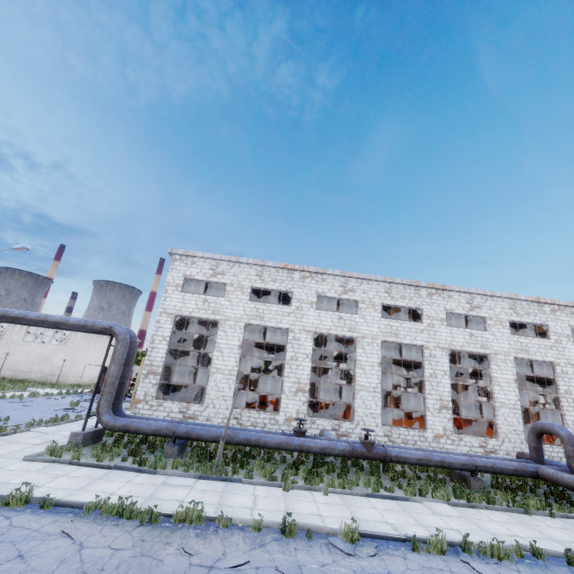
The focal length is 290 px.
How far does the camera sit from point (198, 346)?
1140 inches

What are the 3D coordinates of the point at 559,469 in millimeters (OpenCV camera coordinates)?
(12463, 8357, 13141)

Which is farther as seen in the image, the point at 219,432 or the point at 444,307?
the point at 444,307

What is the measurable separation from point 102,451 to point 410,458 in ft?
42.4

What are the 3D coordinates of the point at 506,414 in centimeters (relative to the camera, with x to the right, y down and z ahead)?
(1372, 799, 1795)

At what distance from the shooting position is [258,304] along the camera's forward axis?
19031mm

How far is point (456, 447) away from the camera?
17.2 m

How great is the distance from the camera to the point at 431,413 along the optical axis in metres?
17.7

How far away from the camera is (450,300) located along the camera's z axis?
20.1 meters

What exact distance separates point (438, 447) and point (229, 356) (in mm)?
13654

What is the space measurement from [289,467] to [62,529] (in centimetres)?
804

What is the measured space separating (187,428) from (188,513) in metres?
5.73

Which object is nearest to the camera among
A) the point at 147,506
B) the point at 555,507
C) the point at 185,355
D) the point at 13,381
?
the point at 147,506

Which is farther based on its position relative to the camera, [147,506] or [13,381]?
[13,381]

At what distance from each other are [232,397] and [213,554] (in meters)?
11.4

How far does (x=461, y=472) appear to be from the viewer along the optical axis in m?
13.6

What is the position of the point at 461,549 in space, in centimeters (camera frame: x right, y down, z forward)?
(430, 647, 708)

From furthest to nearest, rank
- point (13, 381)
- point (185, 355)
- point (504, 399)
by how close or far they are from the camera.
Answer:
point (13, 381)
point (185, 355)
point (504, 399)

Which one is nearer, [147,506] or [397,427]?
[147,506]

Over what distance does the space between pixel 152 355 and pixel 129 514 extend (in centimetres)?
1168

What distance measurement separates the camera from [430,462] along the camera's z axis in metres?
12.8

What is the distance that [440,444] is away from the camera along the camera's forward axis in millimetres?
17141

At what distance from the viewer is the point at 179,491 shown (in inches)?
351
